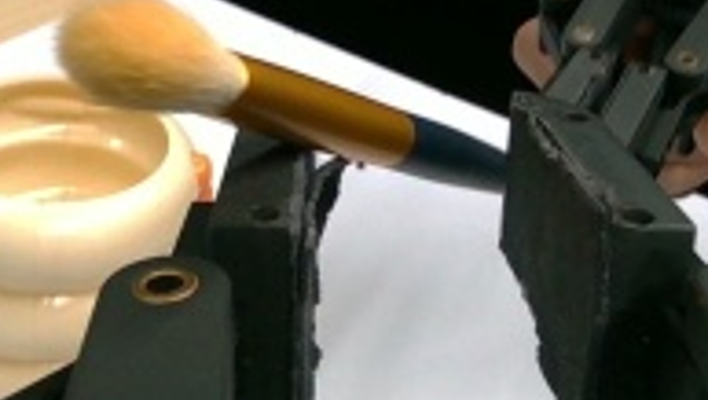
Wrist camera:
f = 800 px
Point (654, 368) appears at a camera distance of 78 mm.
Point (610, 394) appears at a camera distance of 80 mm.
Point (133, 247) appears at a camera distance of 269 mm.
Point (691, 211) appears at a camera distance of 529 mm.
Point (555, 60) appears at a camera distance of 222 mm.
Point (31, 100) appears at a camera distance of 315 mm.
